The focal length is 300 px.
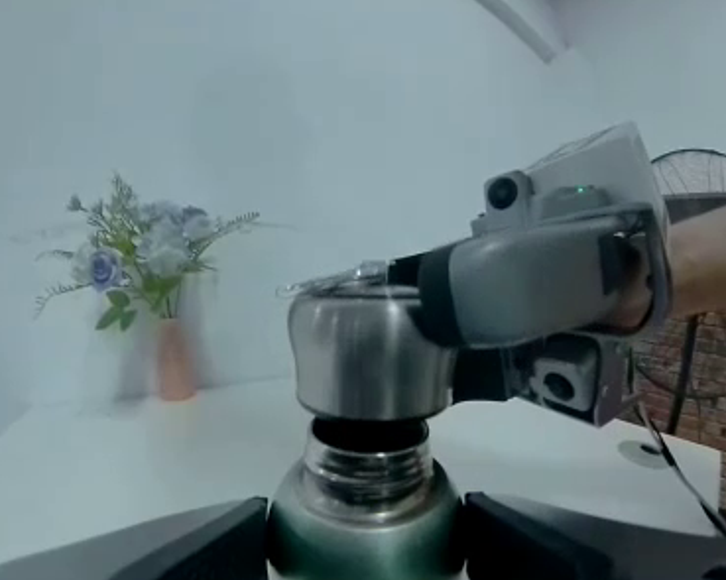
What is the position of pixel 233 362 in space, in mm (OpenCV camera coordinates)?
(-232, 123, 489)

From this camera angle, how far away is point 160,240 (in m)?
0.34

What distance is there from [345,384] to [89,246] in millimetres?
448

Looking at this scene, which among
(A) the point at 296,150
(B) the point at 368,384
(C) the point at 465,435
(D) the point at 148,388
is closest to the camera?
(B) the point at 368,384

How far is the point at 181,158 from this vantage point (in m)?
0.46

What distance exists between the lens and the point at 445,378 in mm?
69

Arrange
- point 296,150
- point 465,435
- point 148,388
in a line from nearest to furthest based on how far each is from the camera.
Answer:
point 465,435 < point 148,388 < point 296,150

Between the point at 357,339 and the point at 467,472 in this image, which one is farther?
the point at 467,472

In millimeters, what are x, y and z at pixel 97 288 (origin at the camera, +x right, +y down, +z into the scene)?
(-273, -15, 250)

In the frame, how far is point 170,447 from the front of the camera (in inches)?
10.30

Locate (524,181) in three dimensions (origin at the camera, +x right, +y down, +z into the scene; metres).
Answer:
(0.085, -0.060, 0.149)

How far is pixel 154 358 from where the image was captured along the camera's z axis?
0.41 metres

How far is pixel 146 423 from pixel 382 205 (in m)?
0.60

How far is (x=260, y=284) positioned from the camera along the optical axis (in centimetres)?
52.3

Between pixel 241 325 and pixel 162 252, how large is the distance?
20.6 cm

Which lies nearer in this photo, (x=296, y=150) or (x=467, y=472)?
(x=467, y=472)

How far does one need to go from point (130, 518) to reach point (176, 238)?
1.022 ft

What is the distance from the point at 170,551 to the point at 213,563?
0.01 m

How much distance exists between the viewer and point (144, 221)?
34.1 centimetres

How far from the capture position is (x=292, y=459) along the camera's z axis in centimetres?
26.4

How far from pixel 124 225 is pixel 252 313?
0.25m

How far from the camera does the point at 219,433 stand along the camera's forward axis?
306mm
